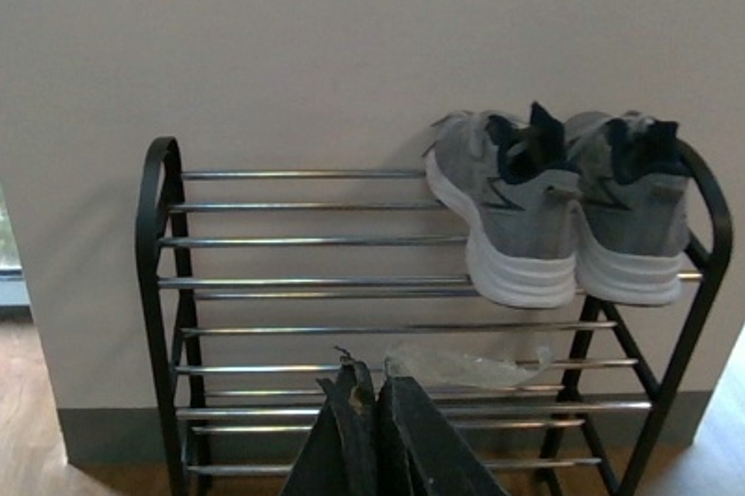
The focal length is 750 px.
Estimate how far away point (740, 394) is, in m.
1.098
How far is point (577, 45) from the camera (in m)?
0.660
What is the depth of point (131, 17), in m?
0.637
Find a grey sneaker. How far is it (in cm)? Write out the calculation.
Location: (499, 172)
Opposite edges: (494, 112), (517, 306)
Size in the image = sqrt((517 - 494)**2 + (306 - 112)**2) = 195 px
Actual size ~ 14.9 cm
Distance from the camera = focal length * actual size / size in the image = 750 * 14.9 / 195 = 57.3 cm
